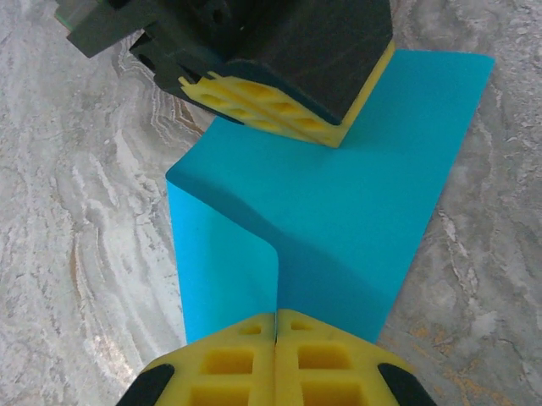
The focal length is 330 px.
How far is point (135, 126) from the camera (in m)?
0.156
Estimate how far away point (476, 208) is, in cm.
11.6
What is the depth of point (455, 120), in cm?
12.4
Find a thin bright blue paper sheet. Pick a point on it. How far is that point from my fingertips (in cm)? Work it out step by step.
Where the fingertips would meet: pixel (275, 328), depth: about 9.3 cm
Thin bright blue paper sheet: pixel (343, 213), depth: about 11.7 cm
Ahead = object depth - fingertip depth = 11.7 - 9.3 = 2.4 cm
Right of the fingertips: about 2.4 cm
Down from the fingertips: about -3.2 cm
Straight-line distance = sqrt(ahead^2 + right^2 + down^2) = sqrt(2.4^2 + 2.4^2 + (-3.2)^2) = 4.7 cm
